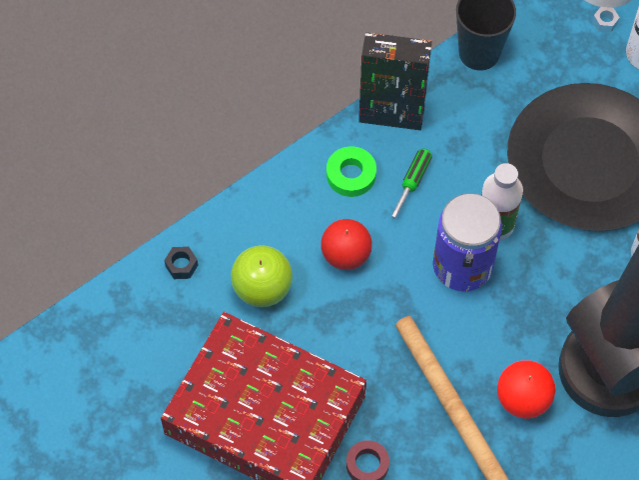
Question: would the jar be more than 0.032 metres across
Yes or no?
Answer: Yes

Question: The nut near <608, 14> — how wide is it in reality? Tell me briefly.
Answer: Best guess: 0.04 metres.

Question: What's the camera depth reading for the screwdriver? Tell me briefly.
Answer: Roughly 2.24 metres.

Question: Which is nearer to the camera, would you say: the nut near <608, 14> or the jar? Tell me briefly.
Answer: The jar, it seems.

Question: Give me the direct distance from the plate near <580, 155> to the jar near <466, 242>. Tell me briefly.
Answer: The distance is about 0.30 metres.

